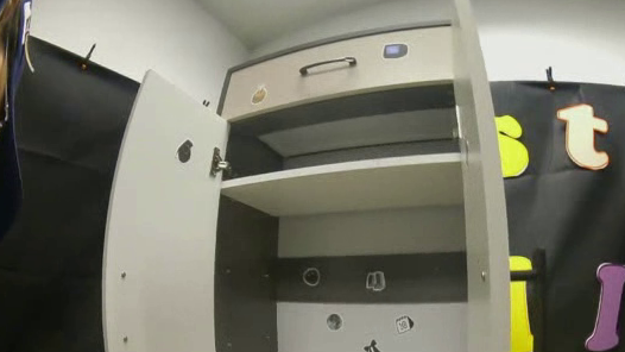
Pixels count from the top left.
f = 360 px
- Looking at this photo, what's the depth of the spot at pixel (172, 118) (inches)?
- Looks like 23.4 in.
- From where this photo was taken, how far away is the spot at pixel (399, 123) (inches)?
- Estimated at 28.7 in.
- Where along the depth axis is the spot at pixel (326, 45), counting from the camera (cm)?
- I'd estimate 71.6 cm.
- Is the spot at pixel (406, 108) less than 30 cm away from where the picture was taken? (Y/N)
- N
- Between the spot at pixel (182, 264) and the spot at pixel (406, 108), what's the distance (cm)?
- Just about 51.8 cm.
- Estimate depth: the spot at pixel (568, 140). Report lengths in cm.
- It's 87.9 cm away.
